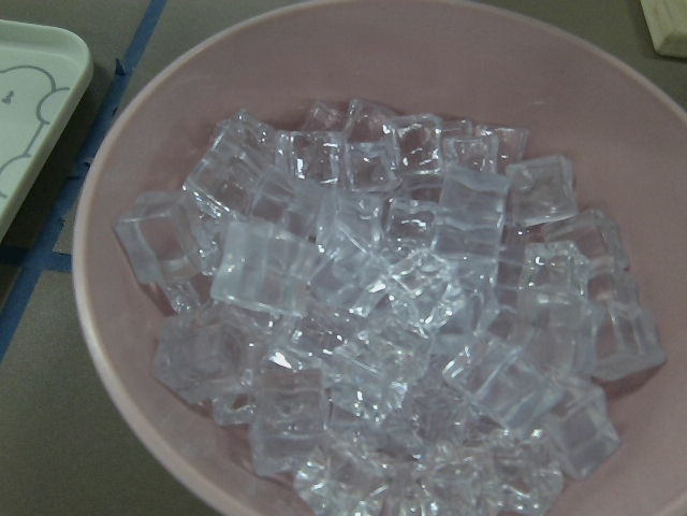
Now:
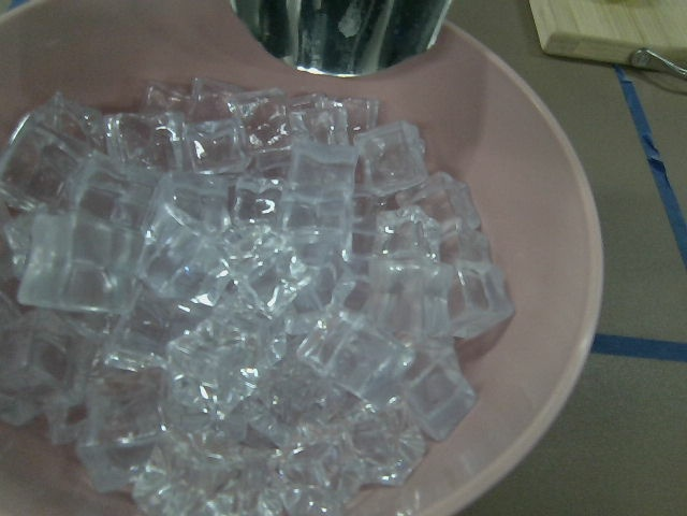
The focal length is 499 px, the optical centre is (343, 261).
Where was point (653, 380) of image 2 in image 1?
out of view
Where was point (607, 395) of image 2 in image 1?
out of view
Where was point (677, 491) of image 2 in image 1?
out of view
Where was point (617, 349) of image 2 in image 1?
out of view
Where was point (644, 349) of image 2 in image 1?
out of view
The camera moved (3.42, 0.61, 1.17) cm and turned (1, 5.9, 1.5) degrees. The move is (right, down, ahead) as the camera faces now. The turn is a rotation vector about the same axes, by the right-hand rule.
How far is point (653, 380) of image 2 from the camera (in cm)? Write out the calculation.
Match in image 1: out of view, so can't triangulate
Estimated depth ≈ 23.6 cm
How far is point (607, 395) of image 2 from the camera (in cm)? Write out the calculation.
Match in image 1: out of view, so can't triangulate
Estimated depth ≈ 22.9 cm
